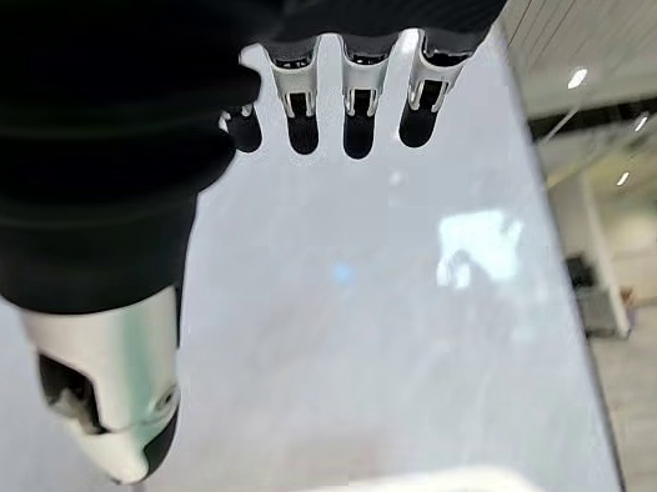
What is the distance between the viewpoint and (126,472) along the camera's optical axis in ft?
0.289

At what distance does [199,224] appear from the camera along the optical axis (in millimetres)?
618

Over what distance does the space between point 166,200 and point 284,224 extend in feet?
1.799

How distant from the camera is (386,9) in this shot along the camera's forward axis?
80 mm

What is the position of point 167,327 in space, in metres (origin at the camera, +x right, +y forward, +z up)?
(-0.031, 0.076, -0.016)

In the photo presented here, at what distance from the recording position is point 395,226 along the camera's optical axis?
593 mm

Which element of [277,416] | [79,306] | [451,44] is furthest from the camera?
[277,416]

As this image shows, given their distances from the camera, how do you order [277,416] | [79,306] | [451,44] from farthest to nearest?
[277,416], [451,44], [79,306]

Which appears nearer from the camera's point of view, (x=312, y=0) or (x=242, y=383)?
(x=312, y=0)

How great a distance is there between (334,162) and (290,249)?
0.154 m

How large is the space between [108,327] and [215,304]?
0.541 m

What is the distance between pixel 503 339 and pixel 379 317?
0.173m

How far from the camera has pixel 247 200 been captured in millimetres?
621

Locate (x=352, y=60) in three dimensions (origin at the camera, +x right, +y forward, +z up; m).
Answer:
(0.008, 0.129, 0.061)

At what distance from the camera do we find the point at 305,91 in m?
0.151

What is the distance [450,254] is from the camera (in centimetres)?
57.9

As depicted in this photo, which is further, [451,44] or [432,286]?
[432,286]

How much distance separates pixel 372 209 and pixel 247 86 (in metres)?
0.542

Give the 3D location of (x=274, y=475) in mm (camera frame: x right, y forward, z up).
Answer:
(-72, 525, -303)

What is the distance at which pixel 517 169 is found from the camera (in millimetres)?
601

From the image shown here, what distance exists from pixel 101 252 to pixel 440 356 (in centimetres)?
54.4

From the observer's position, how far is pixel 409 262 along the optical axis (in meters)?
0.579
